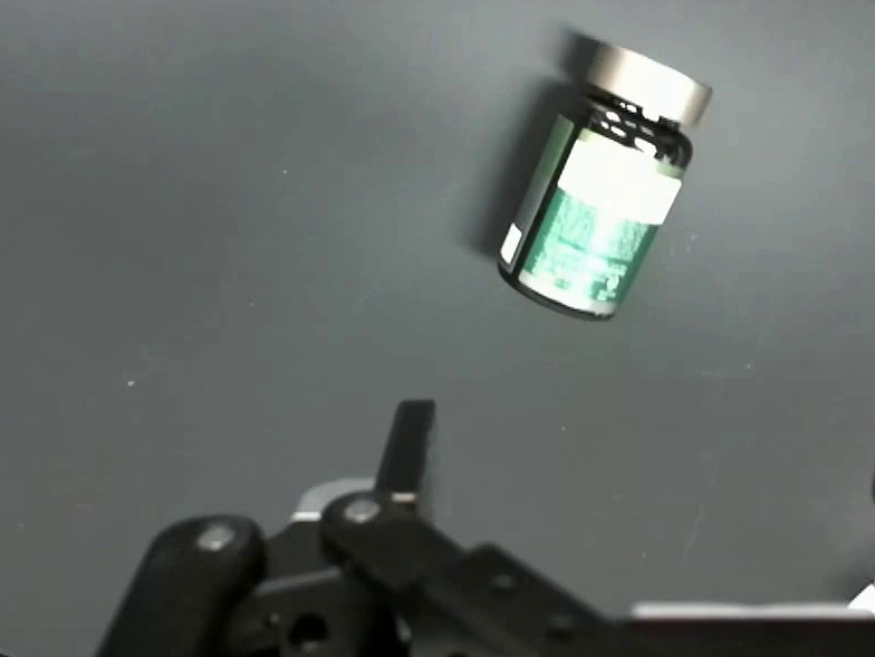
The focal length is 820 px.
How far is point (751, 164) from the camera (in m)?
0.427
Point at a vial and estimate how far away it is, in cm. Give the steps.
Location: (602, 192)
Edges: (550, 306), (658, 62)
Size in pixels = √((658 - 550)² + (306 - 62)²) = 267 px
Real size ≈ 11.5 cm
Depth = focal length × real size / size in pixels = 820 × 11.5 / 267 = 35.3 cm
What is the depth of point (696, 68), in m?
0.402
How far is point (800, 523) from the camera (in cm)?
53.2
